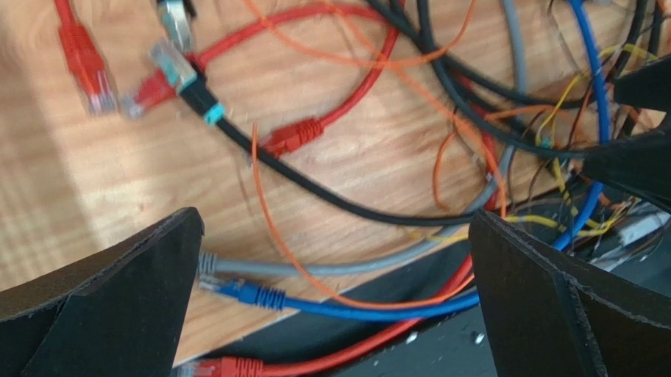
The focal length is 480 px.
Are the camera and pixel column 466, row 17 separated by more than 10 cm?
yep
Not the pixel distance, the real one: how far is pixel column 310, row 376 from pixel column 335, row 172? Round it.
11 cm
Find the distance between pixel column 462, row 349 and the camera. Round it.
29 cm
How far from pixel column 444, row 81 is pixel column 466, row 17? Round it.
5 cm
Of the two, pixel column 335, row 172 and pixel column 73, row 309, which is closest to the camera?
pixel column 73, row 309
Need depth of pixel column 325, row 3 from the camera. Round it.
25 cm
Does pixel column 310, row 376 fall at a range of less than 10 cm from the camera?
nope
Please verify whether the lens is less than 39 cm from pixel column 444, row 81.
yep
